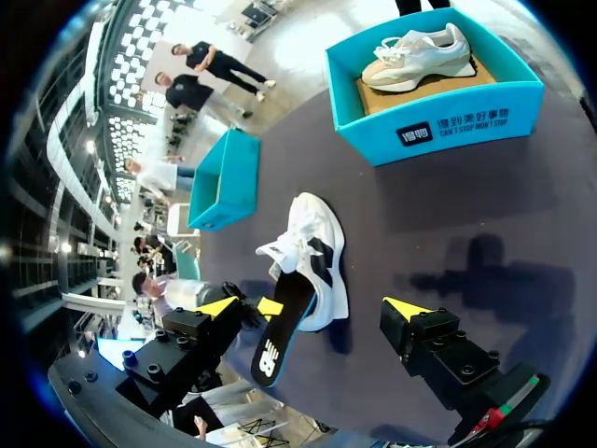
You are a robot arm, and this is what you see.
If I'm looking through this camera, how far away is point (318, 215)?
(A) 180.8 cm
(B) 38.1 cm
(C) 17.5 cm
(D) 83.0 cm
B
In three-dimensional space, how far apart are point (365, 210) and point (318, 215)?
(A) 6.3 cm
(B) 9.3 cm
B
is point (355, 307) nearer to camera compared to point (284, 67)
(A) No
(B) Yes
B
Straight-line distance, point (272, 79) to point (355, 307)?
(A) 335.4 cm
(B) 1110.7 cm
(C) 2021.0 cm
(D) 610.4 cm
A
